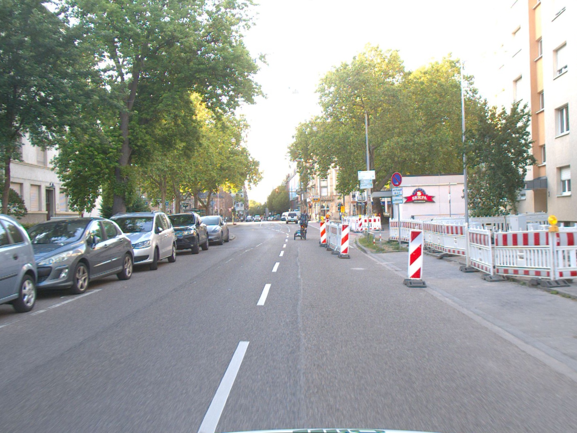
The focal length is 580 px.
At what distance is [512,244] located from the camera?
12651mm

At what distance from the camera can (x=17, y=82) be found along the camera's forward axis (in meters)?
17.8

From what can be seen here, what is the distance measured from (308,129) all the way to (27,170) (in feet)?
110

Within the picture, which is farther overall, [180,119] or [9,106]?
[180,119]

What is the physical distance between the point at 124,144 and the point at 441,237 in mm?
18102

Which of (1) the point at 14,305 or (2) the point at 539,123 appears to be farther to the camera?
(2) the point at 539,123

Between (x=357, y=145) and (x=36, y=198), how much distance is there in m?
29.8

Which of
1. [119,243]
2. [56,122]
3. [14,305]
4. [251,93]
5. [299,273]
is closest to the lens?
[14,305]

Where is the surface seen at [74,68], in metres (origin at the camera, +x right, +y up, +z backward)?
(-6.92, 4.56, -19.07)

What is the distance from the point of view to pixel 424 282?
12727 mm

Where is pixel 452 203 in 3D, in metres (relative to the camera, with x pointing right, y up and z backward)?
(14.37, 1.08, -50.62)

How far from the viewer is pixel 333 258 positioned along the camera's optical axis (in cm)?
2065

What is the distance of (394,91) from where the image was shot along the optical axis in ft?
187

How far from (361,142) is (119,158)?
106 ft

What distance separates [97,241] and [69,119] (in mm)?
6484

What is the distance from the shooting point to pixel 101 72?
18.8 m

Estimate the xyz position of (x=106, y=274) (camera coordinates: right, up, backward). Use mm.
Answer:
(-4071, -1241, -13204)

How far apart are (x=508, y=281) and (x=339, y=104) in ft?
153

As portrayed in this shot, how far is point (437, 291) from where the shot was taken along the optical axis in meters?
11.6

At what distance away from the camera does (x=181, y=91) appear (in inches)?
1153

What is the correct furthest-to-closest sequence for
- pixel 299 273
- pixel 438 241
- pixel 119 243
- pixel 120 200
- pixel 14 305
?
pixel 120 200 > pixel 438 241 > pixel 299 273 > pixel 119 243 > pixel 14 305

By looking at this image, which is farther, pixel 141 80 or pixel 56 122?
pixel 141 80

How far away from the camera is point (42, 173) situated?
4097 cm
